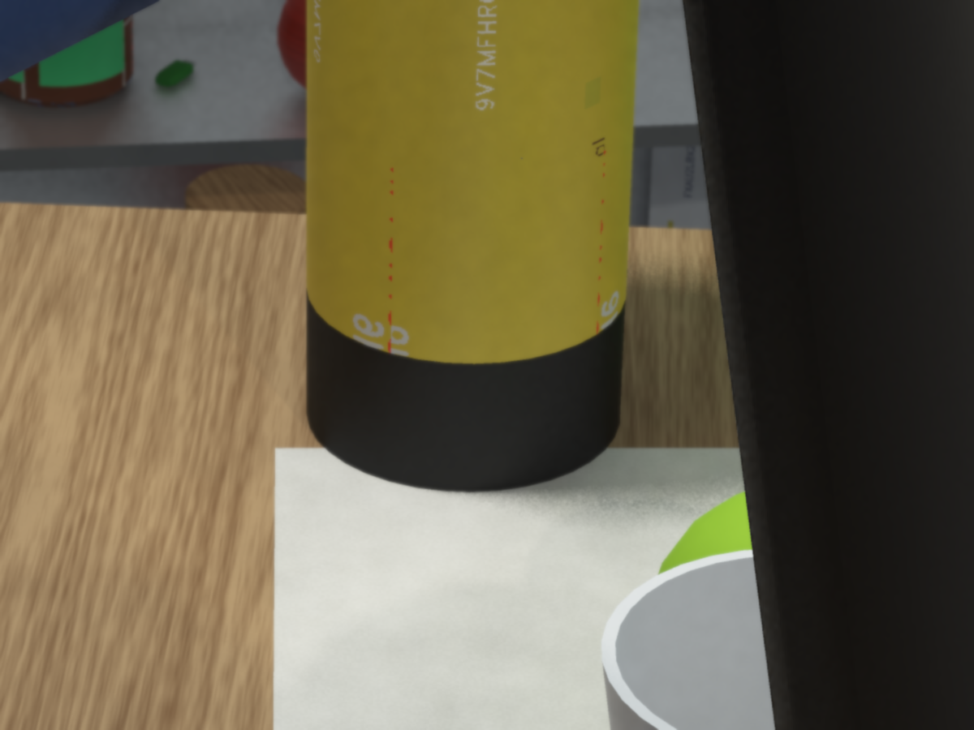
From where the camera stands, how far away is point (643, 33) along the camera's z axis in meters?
2.61

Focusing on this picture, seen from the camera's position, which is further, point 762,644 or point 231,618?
point 231,618

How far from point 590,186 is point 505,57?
0.167 ft

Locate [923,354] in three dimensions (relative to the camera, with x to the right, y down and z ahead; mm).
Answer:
(65, -2, 620)

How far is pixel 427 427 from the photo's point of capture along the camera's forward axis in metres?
1.12

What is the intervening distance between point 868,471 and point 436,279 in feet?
1.56

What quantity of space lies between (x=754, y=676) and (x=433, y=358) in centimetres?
20.4

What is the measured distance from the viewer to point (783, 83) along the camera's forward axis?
2.009 feet

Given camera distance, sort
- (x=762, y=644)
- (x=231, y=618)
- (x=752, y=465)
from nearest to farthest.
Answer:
(x=752, y=465) < (x=762, y=644) < (x=231, y=618)

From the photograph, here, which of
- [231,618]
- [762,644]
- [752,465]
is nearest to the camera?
[752,465]

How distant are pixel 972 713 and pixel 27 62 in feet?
0.66

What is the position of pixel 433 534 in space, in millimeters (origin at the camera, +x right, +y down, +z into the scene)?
(-14, 45, 1112)

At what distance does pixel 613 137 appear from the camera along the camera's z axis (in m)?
1.10

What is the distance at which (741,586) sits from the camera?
929 mm

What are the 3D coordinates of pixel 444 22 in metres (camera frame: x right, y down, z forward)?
(-0.011, -0.087, 1.065)

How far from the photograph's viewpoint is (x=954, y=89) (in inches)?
23.75

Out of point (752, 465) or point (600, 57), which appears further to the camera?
point (600, 57)

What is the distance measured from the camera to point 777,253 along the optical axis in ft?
2.06

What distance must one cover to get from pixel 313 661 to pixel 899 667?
1.404ft

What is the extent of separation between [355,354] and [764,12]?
1.713 feet

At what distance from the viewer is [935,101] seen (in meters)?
0.60

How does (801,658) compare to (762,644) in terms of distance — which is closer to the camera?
(801,658)

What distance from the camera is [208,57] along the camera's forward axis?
256.8cm
